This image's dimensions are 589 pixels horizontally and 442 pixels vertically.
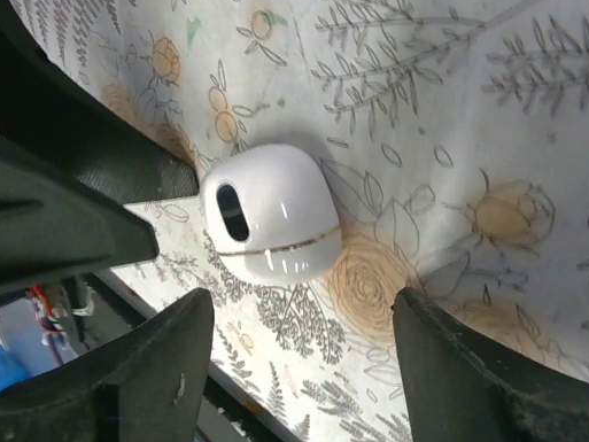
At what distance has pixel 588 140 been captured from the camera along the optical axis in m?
0.100

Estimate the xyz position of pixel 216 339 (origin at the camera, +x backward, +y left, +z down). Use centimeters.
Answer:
(-25.4, 4.0, 6.1)

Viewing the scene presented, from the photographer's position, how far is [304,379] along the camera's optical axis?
20.9 cm

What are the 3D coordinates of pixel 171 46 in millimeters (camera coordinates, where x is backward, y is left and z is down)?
(-188, 46, -65)

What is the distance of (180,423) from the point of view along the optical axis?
0.361 ft

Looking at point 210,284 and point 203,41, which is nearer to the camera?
point 203,41

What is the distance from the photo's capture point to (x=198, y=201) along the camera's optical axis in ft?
0.708

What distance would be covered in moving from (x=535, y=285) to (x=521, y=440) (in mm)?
68

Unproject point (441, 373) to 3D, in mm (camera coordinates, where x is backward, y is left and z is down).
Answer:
(-95, -29, 30)

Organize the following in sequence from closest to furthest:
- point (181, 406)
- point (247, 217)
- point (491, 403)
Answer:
point (491, 403) → point (181, 406) → point (247, 217)

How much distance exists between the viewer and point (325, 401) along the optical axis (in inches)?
8.01

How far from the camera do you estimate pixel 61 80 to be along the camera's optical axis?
0.199 m

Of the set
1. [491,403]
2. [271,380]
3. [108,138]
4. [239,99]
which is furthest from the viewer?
[271,380]

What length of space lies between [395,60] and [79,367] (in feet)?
0.324

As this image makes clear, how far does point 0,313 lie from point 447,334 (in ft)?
2.611

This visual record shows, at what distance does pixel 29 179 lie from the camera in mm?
144

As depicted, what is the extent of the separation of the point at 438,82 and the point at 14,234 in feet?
0.421

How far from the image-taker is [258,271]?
163 mm

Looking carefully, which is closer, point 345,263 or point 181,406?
point 181,406

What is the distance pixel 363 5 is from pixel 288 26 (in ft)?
0.089

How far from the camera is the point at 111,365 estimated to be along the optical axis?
0.087m

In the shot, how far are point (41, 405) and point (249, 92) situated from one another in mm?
124

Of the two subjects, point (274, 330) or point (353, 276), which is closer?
point (353, 276)
